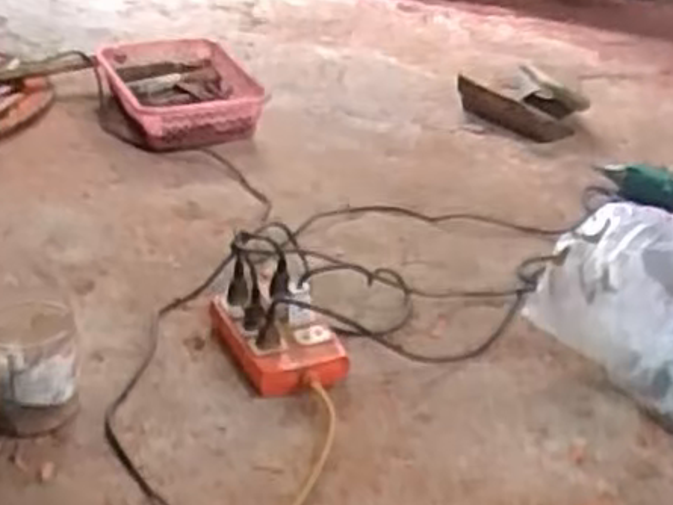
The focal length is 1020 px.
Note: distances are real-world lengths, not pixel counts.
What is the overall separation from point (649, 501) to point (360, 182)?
26.21 inches

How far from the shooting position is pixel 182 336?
1.170 meters

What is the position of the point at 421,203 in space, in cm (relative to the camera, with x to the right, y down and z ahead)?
(12.5, -7.2, 149.9)

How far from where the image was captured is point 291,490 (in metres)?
0.958

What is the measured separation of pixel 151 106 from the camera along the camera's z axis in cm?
163.0

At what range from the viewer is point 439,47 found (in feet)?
6.910

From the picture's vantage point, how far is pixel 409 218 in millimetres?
1433

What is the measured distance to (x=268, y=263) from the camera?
125.3 centimetres

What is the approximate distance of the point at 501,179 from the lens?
5.251 feet

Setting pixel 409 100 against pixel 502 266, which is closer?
pixel 502 266

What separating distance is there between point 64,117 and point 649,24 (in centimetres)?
153.5

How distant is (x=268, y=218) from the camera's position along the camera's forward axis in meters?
1.487

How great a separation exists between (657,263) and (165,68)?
92.4 cm

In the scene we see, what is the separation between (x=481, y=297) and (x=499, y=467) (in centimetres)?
31.4

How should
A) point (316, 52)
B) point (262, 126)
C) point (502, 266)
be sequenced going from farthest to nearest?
point (316, 52) → point (262, 126) → point (502, 266)

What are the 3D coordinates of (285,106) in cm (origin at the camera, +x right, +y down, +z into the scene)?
(-9.2, -26.2, 182.6)

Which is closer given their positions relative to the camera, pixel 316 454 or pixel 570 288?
pixel 316 454

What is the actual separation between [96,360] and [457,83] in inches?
39.31

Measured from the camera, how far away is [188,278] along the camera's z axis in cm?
127.7

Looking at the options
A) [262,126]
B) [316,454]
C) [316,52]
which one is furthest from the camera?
[316,52]

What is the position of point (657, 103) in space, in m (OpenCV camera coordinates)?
(0.587, -0.273, 1.854)

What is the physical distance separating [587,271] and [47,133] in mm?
888

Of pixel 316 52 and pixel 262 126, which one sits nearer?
pixel 262 126
